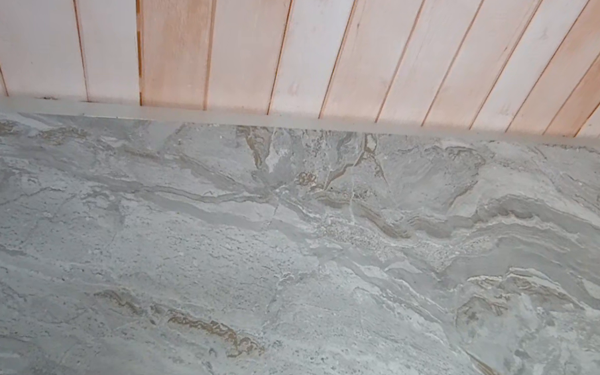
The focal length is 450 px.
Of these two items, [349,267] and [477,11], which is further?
[477,11]

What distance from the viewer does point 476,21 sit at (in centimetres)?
50.6

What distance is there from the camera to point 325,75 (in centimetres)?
50.6

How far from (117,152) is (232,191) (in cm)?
10.4

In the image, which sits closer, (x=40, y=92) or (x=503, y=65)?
(x=40, y=92)

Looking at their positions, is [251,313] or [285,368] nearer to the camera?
[285,368]

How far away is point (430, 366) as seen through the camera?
1.103ft

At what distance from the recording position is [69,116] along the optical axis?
419 millimetres

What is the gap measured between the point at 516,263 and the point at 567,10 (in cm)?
28.5

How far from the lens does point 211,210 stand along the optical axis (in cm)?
38.6

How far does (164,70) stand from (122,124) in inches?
2.70

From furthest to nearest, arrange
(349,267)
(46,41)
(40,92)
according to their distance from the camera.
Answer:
(40,92) → (46,41) → (349,267)

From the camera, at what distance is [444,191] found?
481 millimetres

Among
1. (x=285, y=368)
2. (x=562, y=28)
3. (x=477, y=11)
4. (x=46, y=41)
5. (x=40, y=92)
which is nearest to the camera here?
(x=285, y=368)

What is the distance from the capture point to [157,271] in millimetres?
335

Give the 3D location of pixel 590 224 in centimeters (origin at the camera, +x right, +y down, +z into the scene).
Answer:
(34.1, 4.3, 51.1)

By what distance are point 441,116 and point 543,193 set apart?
152 mm

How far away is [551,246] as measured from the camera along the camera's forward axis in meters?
0.467

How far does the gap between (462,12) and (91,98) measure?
15.40 inches

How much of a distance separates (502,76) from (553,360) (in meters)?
0.331

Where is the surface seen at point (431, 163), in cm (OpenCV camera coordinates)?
(14.9, -2.2, 50.8)

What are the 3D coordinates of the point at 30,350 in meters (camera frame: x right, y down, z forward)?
(-0.170, 0.097, 0.277)

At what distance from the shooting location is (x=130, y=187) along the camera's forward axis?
1.255 feet
